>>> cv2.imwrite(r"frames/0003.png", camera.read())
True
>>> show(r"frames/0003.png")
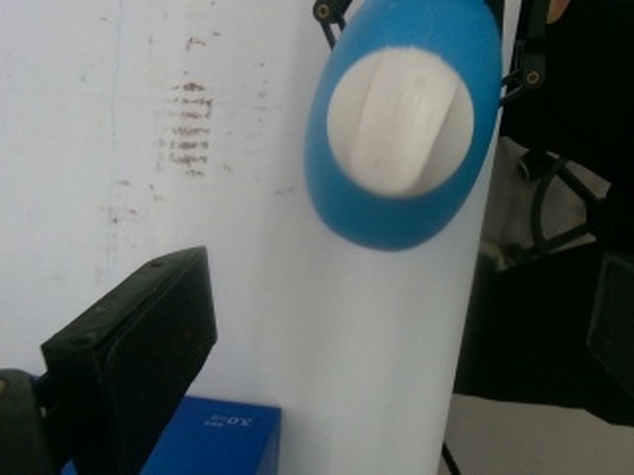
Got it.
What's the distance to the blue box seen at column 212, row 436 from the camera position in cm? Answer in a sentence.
It's 32.7 cm away.
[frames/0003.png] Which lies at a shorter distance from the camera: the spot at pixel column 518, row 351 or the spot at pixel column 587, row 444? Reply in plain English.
The spot at pixel column 518, row 351, by the look of it.
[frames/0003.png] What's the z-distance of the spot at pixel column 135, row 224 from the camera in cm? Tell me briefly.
Around 35.9 cm.
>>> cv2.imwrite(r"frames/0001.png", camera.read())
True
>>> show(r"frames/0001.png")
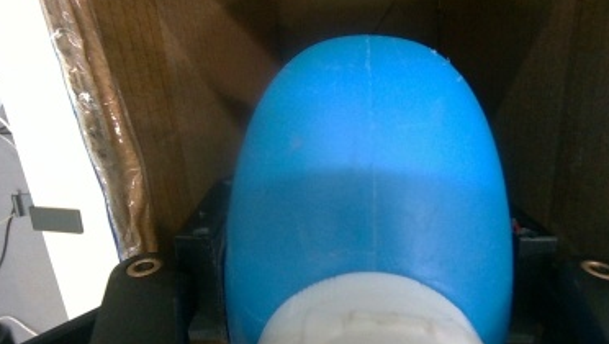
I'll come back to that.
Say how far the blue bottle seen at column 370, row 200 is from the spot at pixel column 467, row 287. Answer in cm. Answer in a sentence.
It comes to 2.4 cm.
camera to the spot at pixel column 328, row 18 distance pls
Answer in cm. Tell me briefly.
Around 22.6 cm.
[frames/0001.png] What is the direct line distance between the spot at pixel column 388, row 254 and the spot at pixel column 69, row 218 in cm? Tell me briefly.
approx 33.8 cm
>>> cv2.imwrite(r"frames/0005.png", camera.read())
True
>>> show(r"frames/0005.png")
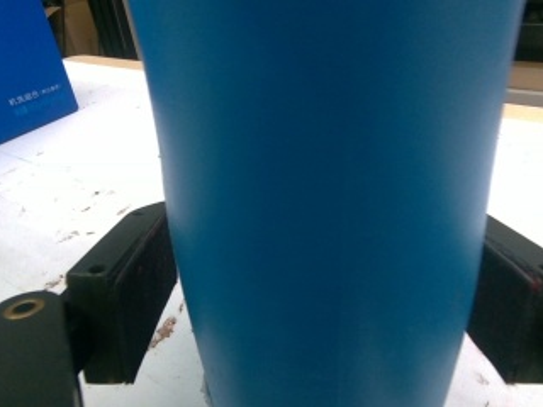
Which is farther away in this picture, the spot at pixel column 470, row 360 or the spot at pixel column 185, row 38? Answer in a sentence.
The spot at pixel column 470, row 360 lies farther out.
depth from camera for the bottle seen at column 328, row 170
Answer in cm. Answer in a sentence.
That's 4.6 cm.
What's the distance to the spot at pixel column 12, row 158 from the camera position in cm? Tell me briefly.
30.5 cm or so.
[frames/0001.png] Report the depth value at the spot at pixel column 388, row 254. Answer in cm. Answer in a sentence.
It's 6.2 cm away.
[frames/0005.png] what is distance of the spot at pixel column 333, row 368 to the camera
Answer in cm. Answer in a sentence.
I'd estimate 6.1 cm.
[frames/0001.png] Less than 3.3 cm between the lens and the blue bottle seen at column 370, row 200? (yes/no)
no
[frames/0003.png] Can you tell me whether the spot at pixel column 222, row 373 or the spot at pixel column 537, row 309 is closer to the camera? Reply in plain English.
The spot at pixel column 222, row 373, by the look of it.
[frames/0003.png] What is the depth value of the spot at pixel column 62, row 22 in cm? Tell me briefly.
34.5 cm.
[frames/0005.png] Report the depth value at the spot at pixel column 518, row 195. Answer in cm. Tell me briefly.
Looks like 21.9 cm.
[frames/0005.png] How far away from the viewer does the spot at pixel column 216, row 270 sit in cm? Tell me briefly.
6.0 cm from the camera.
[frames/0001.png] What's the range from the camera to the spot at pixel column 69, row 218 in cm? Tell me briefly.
Roughly 31.5 cm from the viewpoint.
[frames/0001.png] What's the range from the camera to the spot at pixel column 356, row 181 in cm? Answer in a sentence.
Its depth is about 6.4 cm.
